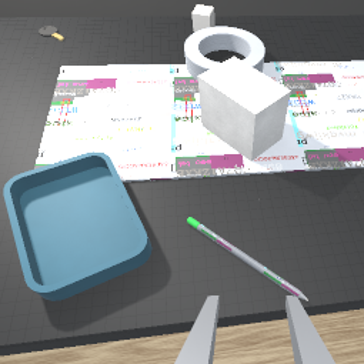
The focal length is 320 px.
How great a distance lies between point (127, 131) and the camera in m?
0.44

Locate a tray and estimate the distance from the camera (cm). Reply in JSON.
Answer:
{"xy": [74, 226], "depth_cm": 34.4}

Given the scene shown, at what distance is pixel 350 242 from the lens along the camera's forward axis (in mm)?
297

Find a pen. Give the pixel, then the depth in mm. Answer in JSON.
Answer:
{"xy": [247, 259], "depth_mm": 292}

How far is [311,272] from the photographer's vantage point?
0.28 m

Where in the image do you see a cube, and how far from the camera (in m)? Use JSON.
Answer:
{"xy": [203, 17], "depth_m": 0.565}

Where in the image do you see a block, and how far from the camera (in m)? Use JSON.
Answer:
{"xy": [243, 108], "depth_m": 0.345}

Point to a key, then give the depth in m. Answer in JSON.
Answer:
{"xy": [50, 32], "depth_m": 0.602}

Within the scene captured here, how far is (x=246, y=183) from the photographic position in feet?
1.20

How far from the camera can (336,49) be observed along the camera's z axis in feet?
1.75
